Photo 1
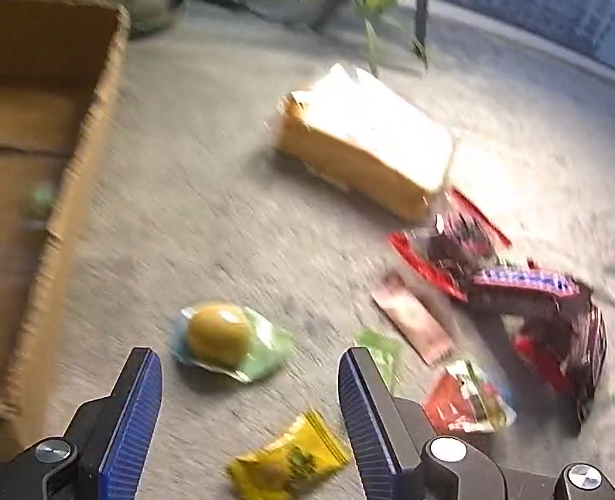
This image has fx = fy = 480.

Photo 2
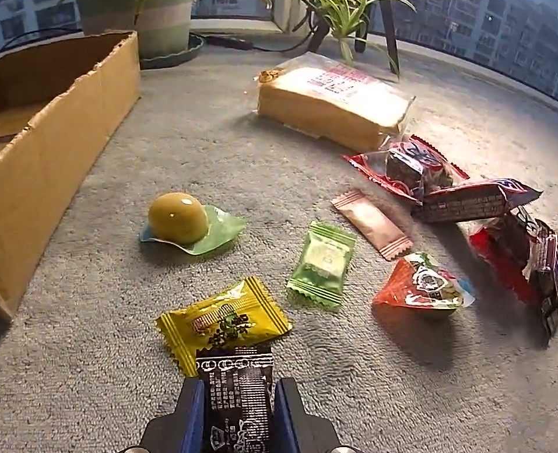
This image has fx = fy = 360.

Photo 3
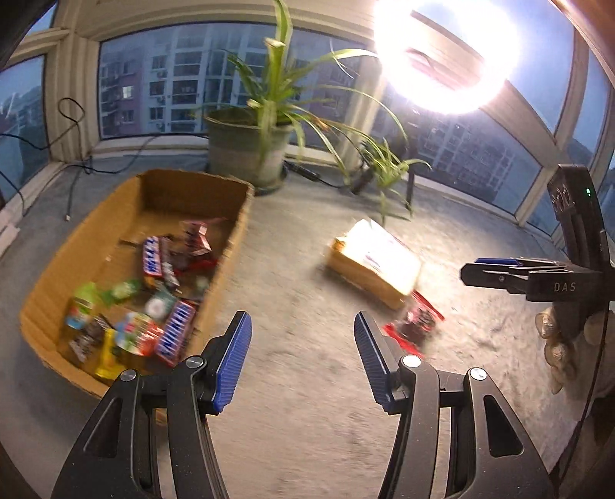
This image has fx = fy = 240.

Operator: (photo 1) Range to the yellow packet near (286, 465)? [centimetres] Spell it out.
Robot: seventeen centimetres
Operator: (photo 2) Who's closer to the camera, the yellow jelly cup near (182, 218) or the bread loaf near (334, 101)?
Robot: the yellow jelly cup
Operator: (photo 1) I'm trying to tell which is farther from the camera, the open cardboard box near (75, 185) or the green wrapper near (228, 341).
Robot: the green wrapper
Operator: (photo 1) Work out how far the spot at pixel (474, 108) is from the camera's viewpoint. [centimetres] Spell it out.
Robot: forty-five centimetres
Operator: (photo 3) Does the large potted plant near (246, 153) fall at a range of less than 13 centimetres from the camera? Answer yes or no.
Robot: no
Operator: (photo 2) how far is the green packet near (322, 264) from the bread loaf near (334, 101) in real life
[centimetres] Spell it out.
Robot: fourteen centimetres
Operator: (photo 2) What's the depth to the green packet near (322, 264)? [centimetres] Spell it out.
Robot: seventeen centimetres
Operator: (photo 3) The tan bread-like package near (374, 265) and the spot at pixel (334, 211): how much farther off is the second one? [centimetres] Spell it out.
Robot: twelve centimetres
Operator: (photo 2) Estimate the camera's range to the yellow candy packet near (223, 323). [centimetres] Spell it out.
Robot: thirteen centimetres
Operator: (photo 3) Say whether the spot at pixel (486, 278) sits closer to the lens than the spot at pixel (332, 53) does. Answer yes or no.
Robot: yes
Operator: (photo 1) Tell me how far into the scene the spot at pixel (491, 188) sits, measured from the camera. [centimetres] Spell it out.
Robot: thirty-six centimetres
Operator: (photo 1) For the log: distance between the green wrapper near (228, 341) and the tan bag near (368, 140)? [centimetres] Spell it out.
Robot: sixteen centimetres
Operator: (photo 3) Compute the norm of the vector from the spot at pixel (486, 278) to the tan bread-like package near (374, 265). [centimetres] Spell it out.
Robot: thirteen centimetres
